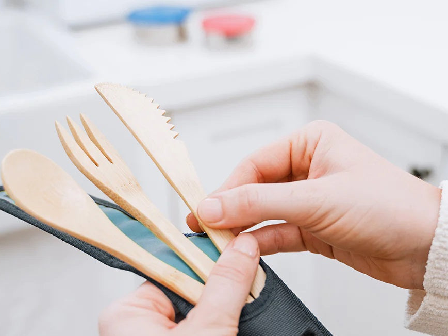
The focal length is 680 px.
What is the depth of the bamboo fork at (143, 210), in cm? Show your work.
Opposite edges: (67, 123), (207, 279)
Actual size across the line of sight ≈ 16.1 cm
Apparent size = √((207 - 67)² + (279 - 123)²) = 210 px
Depth = focal length × actual size / apparent size = 680 × 16.1 / 210 = 52.1 cm
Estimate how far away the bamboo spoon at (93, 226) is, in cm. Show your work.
Opposite edges: (2, 161), (198, 301)
Actual size across the line of sight ≈ 16.8 cm
Apparent size = √((198 - 2)² + (301 - 161)²) = 241 px
Depth = focal length × actual size / apparent size = 680 × 16.8 / 241 = 47.4 cm
